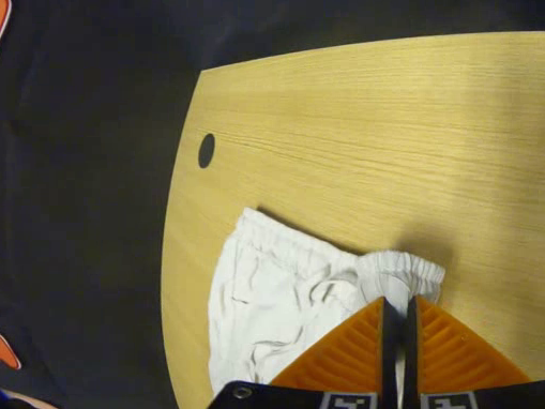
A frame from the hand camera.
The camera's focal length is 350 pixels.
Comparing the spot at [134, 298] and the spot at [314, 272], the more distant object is the spot at [134, 298].
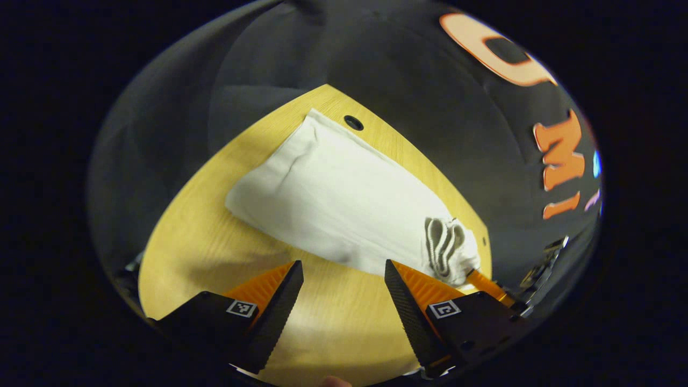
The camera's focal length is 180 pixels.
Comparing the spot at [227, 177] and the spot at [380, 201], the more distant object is the spot at [380, 201].
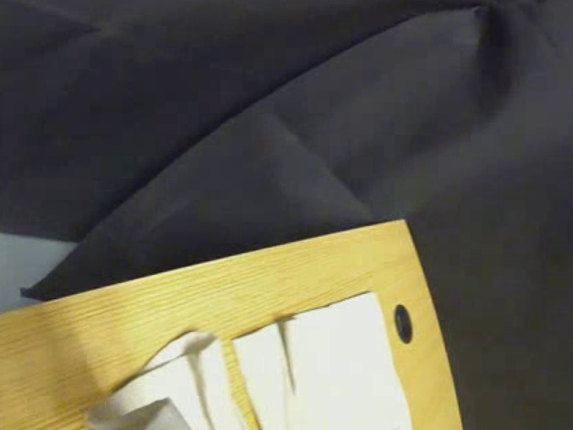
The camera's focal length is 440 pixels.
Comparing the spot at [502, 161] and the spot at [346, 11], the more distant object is the spot at [502, 161].
